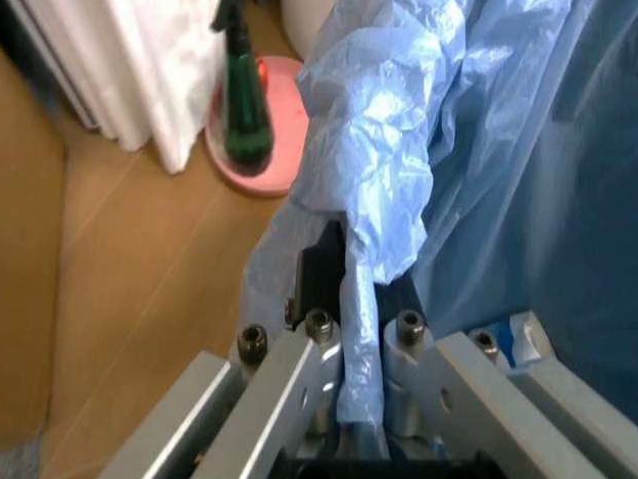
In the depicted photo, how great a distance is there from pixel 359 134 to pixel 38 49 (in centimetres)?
51.2

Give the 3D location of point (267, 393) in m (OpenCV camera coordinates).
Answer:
(-0.011, 0.025, 0.072)

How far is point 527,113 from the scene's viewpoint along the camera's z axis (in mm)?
175

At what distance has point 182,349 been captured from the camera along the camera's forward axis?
1.434 feet

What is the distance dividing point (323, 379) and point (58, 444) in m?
0.46

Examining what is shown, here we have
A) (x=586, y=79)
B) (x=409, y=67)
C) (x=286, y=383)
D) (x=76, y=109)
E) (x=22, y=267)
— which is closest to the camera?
(x=286, y=383)

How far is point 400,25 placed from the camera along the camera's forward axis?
124mm

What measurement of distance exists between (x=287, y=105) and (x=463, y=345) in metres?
0.54

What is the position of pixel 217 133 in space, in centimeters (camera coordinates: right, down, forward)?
(-15.9, -12.5, 52.0)

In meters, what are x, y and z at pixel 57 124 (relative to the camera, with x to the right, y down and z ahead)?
(-0.422, -0.140, 0.529)

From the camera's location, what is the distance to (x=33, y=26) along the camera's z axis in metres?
0.40

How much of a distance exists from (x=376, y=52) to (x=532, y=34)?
9.0 cm

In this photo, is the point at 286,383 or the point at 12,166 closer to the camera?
the point at 286,383

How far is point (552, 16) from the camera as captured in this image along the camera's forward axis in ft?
0.50

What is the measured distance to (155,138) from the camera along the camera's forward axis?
0.46 metres

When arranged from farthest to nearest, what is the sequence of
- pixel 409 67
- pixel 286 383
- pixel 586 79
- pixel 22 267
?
pixel 22 267 > pixel 586 79 > pixel 409 67 > pixel 286 383

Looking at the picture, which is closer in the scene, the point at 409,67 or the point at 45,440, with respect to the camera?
the point at 409,67

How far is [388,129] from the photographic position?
0.12 meters

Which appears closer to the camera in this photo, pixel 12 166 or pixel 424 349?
pixel 424 349

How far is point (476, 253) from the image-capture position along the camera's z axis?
22.7cm

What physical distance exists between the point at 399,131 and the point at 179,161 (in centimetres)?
45.8

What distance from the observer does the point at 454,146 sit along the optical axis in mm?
181

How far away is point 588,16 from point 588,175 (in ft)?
0.21
